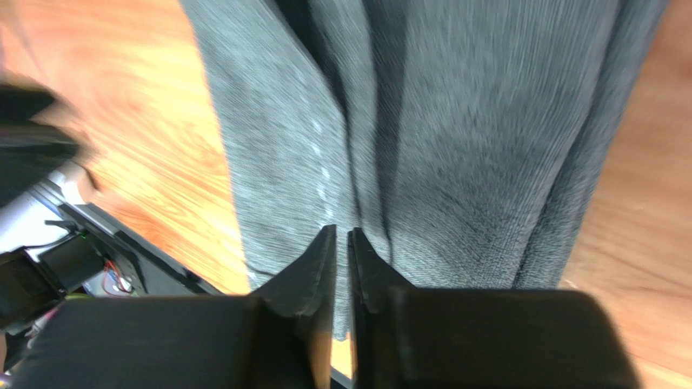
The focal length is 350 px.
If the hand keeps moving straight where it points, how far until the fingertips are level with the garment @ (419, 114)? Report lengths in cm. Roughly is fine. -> ~2 centimetres
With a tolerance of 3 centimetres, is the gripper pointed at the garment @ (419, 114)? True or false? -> false
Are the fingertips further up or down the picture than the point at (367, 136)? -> down
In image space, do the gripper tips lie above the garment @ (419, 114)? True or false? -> false
